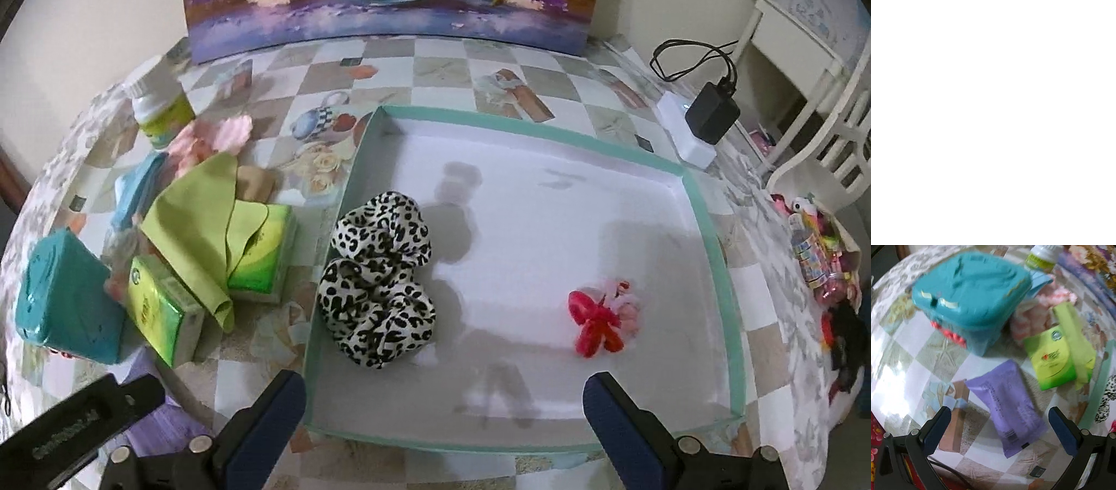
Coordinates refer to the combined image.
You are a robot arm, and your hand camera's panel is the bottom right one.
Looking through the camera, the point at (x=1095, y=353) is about 5.5 inches away.
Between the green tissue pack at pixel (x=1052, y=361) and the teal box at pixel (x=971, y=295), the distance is 4.0 inches.
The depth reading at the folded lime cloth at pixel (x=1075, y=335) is 4.4 inches.
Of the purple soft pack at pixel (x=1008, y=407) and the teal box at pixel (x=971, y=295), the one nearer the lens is the teal box.
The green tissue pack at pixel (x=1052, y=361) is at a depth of 4.4 inches.
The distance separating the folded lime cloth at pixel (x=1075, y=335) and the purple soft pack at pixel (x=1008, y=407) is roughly 4.6 inches.
